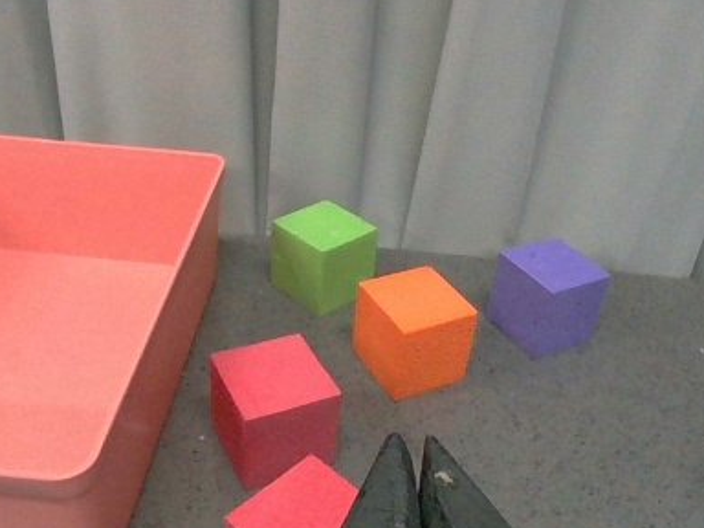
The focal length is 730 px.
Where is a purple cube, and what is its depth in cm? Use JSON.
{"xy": [549, 290], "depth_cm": 52.0}
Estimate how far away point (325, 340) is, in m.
0.56
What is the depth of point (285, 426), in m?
0.41
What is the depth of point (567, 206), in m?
0.64
